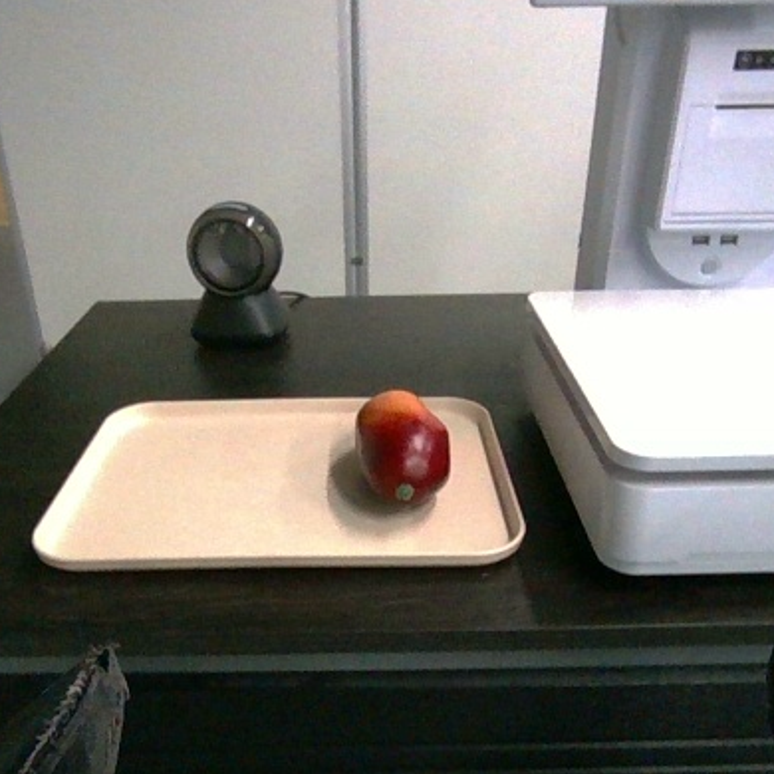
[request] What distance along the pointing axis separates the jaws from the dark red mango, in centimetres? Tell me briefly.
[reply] 36.8cm in the pointing direction.
